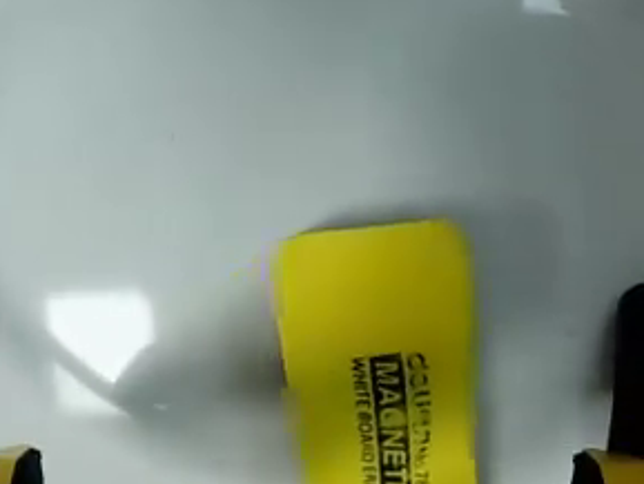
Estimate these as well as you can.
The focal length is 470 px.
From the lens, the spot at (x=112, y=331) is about 138mm away.
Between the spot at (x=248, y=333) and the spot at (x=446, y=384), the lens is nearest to the spot at (x=446, y=384).
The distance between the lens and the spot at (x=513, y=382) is 141mm.
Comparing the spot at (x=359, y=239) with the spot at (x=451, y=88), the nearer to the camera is the spot at (x=359, y=239).
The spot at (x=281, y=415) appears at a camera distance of 139mm.
